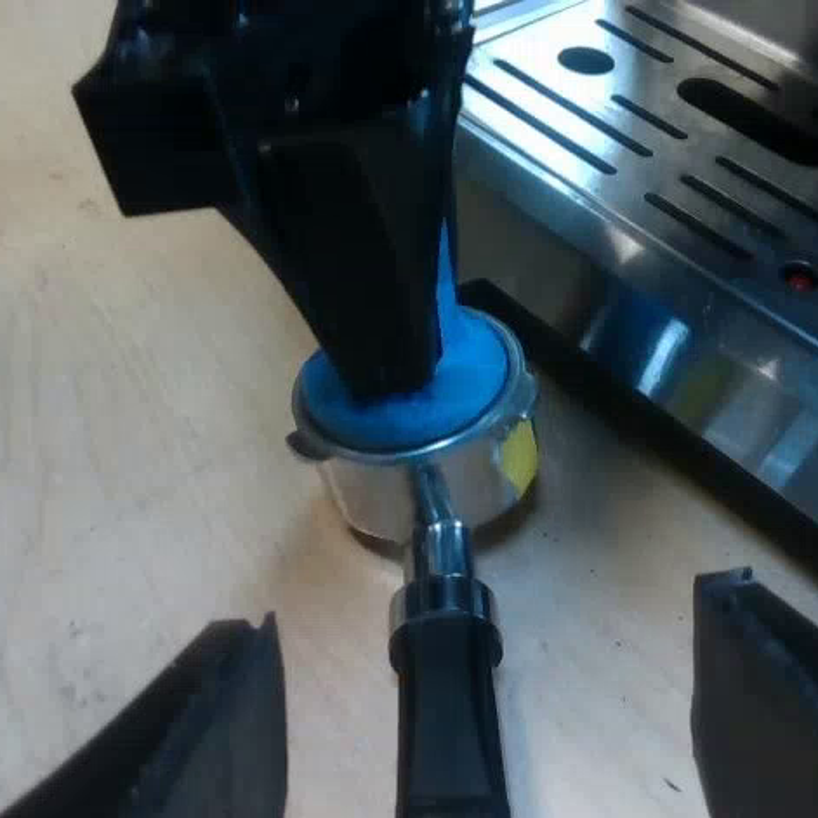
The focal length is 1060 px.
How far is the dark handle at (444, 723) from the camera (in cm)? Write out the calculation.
Physical span ~ 2.0 cm
Endpoints: (399, 725), (497, 722)
Apparent span = sqrt((497 - 399)**2 + (725 - 722)**2) = 98 px
Distance = focal length * physical span / apparent span = 1060 * 2.0 / 98 = 21.6 cm
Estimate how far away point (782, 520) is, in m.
0.28
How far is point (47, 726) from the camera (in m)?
0.24
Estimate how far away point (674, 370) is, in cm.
27.7
